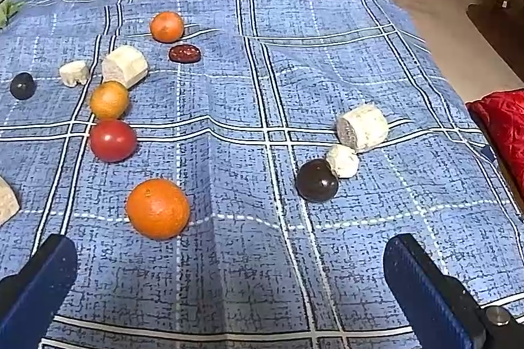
Ignore everything else; how wide is the tomato, in centimeters? Return JSON.
=> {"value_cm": 3.3}
Find the distance between the tomato and the camera. (Unit: centimeters) Return JSON.
=> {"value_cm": 23.4}
